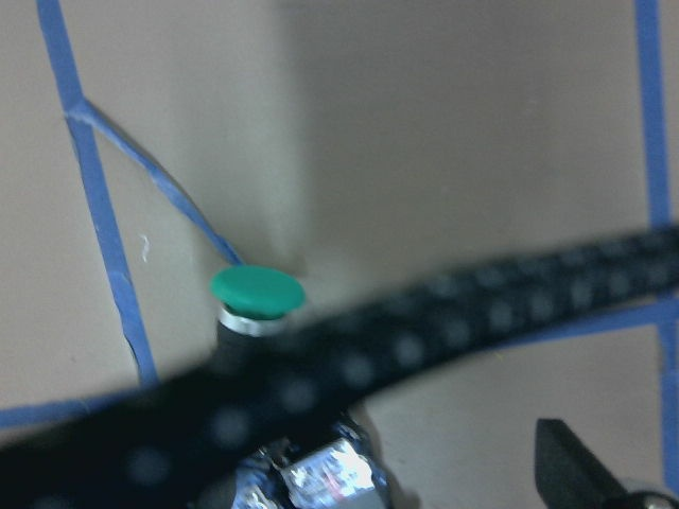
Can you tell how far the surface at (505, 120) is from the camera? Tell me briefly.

The range from the camera to the surface at (505, 120) is 20.8 centimeters.

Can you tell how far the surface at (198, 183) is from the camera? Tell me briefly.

The range from the camera to the surface at (198, 183) is 21.1 centimeters.

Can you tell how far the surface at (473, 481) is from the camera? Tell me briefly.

The range from the camera to the surface at (473, 481) is 24.2 centimeters.

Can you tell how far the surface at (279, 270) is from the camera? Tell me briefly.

The range from the camera to the surface at (279, 270) is 21.9 centimeters.

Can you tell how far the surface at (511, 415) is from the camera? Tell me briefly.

The range from the camera to the surface at (511, 415) is 23.5 centimeters.

